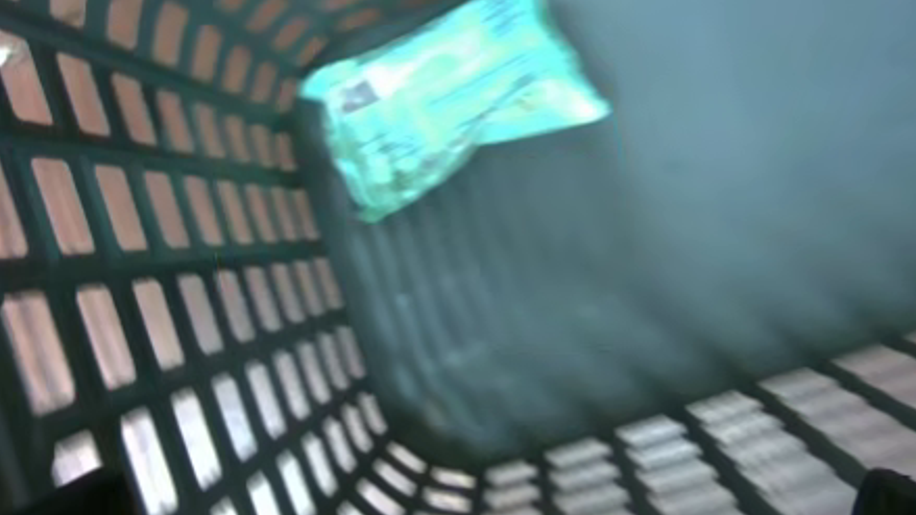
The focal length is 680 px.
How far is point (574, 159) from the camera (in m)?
0.345
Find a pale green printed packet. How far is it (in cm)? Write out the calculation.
Pixel: (476, 82)
Opposite edges: (330, 148), (564, 43)
Apparent span = sqrt((564 - 330)**2 + (148 - 43)**2) = 256 px
Real span ~ 12.7 cm
Depth = focal length * real span / apparent span = 680 * 12.7 / 256 = 33.7 cm
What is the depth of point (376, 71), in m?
0.331
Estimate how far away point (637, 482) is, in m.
0.286
